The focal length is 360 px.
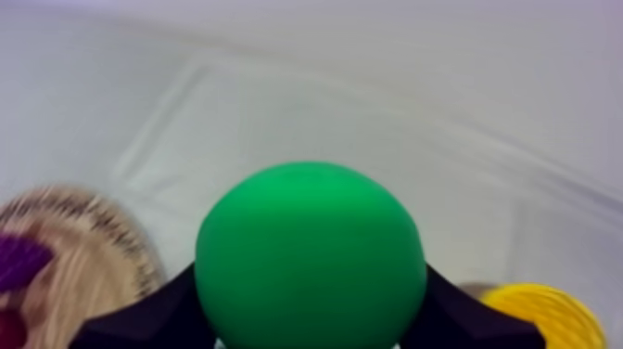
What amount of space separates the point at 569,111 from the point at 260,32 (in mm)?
417

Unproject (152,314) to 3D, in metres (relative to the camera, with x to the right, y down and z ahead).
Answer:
(-0.040, 0.032, 0.074)

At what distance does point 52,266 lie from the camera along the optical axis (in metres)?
0.300

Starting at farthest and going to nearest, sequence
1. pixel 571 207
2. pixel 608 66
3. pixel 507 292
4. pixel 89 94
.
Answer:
1. pixel 571 207
2. pixel 89 94
3. pixel 608 66
4. pixel 507 292

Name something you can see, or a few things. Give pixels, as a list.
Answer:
- green pear [308,251]

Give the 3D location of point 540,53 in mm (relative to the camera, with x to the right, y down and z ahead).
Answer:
(242, -136, 330)

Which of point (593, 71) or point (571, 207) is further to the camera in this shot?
point (571, 207)

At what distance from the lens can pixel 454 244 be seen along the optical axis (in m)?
0.383

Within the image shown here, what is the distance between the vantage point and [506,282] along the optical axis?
372mm

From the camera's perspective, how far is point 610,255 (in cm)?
41.4

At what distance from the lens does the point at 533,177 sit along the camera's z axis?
1.456 feet

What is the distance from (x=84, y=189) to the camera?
0.335 m

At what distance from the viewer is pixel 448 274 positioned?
1.203 ft

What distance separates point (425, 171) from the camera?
41.6cm

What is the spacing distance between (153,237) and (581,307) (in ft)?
1.422

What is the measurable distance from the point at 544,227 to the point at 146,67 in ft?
1.873

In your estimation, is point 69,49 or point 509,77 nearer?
point 509,77

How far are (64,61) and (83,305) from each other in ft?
1.142
